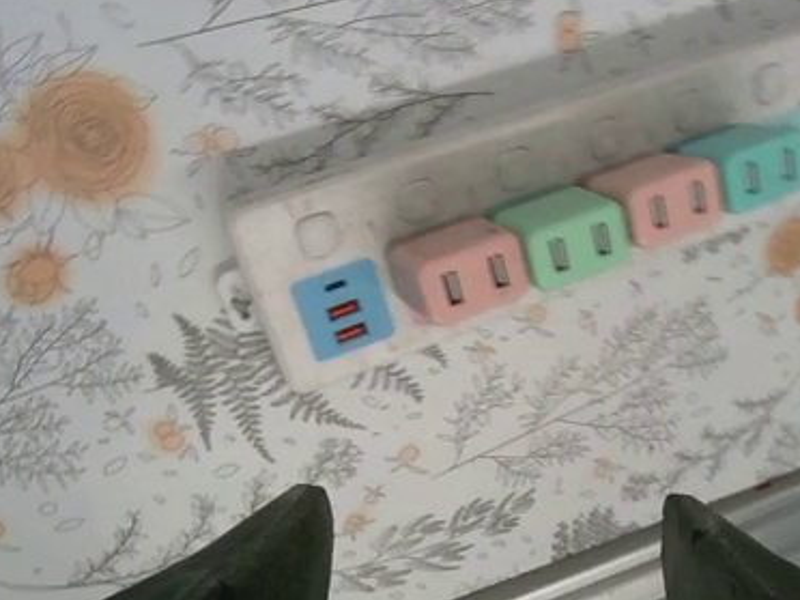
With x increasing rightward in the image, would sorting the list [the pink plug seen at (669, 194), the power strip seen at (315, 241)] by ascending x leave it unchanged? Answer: no
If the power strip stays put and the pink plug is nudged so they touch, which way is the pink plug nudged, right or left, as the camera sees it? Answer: left
